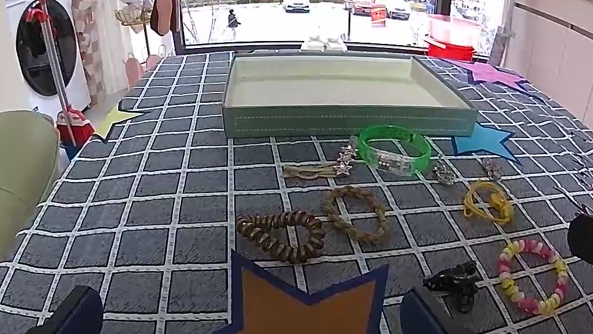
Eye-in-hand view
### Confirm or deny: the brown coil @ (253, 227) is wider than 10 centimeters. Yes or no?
no

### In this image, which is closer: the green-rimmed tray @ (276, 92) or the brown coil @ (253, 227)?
the brown coil

